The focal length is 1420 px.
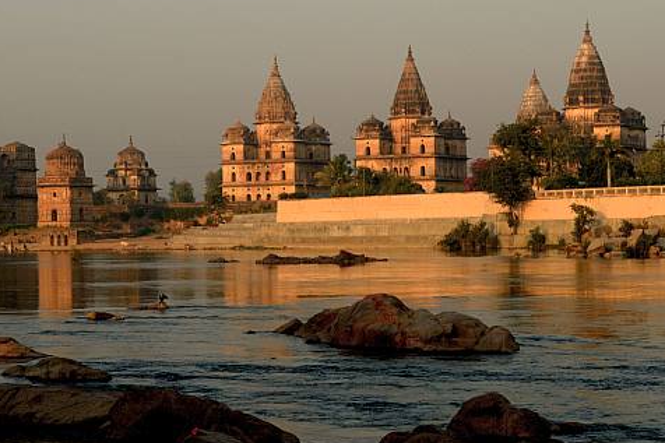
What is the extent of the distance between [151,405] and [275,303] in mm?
32805

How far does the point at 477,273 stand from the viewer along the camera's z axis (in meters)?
75.9

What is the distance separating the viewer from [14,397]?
2484cm

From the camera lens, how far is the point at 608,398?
88.0 ft

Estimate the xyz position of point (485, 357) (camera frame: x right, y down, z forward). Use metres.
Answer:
(3.65, 3.24, 33.78)

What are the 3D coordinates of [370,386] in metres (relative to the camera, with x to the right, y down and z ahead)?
(0.78, 3.36, 28.76)

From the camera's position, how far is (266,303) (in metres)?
54.9

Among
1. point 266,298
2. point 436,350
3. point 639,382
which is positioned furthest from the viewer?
point 266,298

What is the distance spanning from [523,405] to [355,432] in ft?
13.1

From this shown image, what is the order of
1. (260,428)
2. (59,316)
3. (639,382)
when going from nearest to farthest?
(260,428), (639,382), (59,316)

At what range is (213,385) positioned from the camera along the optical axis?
96.4 ft

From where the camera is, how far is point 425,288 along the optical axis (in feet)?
201

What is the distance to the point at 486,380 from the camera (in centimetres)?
2954

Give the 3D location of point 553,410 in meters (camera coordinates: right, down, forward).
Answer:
(4.02, 3.42, 25.63)

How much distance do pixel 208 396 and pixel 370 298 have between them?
9.82 metres

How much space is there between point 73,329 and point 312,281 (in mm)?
28651

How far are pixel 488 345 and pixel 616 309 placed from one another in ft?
46.4

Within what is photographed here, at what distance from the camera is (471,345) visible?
113 ft

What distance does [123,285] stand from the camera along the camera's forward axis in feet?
233

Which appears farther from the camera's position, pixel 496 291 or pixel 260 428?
pixel 496 291

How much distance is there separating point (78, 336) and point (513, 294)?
70.2 feet

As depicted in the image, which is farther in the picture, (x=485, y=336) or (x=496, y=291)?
(x=496, y=291)
